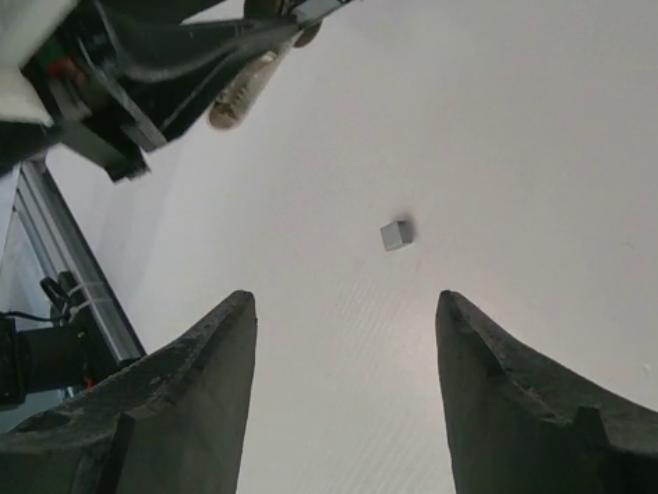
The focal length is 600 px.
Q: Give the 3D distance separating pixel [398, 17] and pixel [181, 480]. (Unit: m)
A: 0.289 metres.
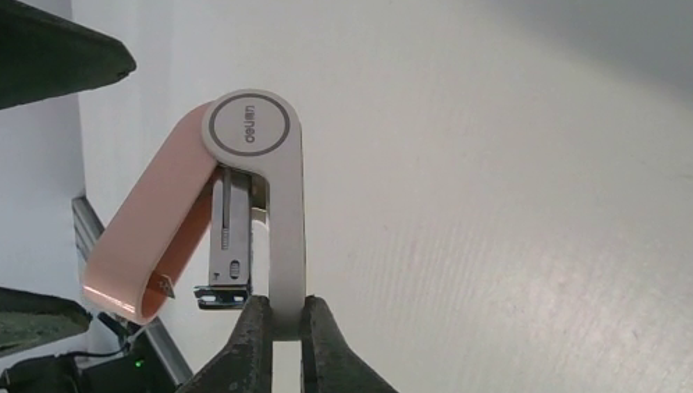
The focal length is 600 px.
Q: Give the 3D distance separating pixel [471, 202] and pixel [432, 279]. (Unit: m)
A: 0.038 metres.
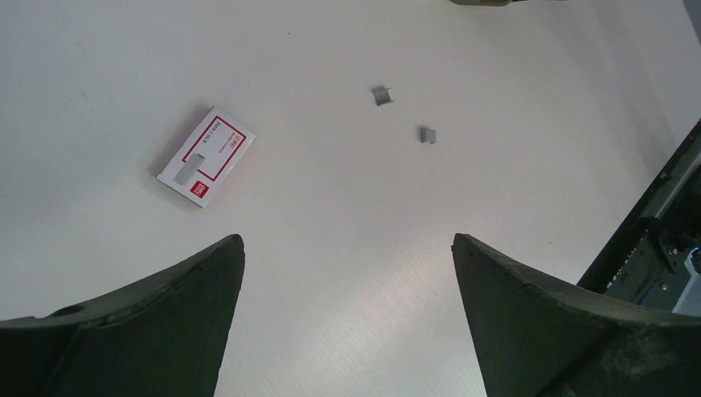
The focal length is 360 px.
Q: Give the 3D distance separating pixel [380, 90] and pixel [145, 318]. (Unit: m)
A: 0.303 metres.
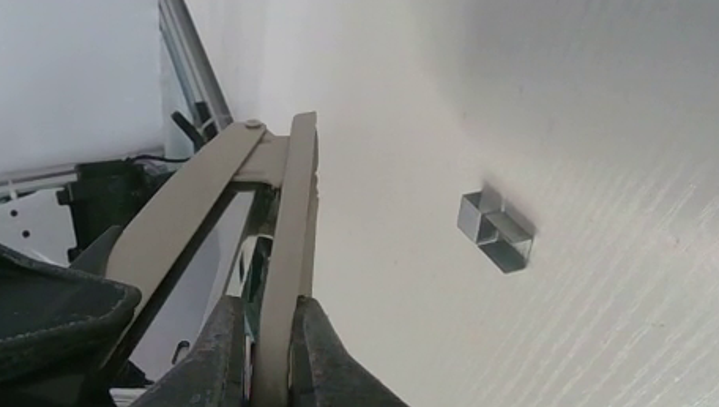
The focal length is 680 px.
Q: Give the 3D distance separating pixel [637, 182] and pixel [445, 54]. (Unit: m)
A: 0.094 metres.
